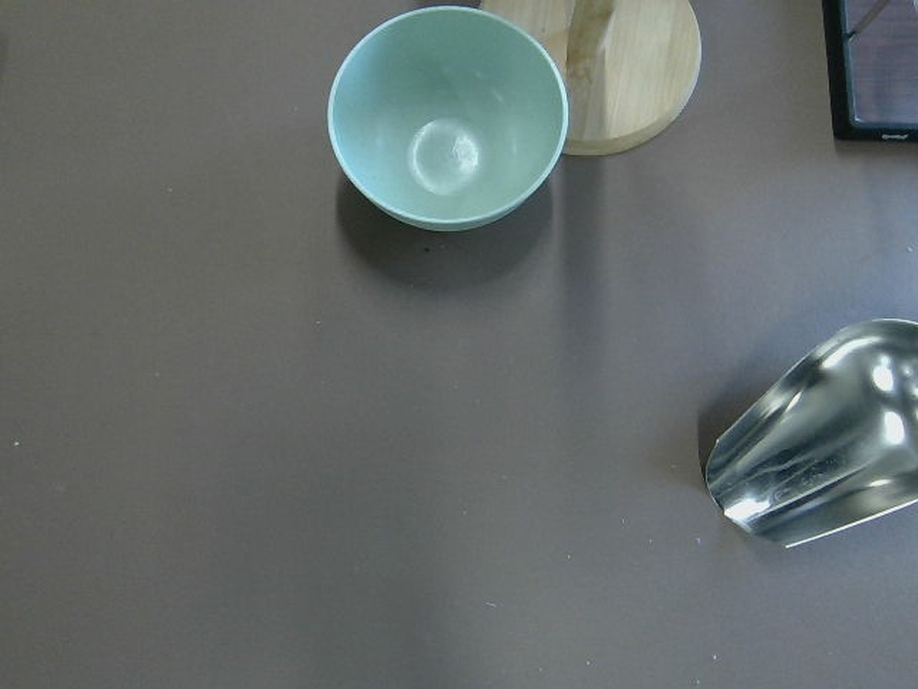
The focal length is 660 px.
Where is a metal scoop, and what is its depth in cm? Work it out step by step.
Pixel: (818, 460)
Edge pixels: (797, 363), (855, 524)
Span in the image = sqrt((855 - 797)^2 + (524 - 363)^2) = 171 px
Physical span: about 9.2 cm
Depth = focal length * physical span / span in the image = 660 * 9.2 / 171 = 35.5 cm
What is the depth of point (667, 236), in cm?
41.4
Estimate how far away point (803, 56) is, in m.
0.438
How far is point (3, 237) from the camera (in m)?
0.417
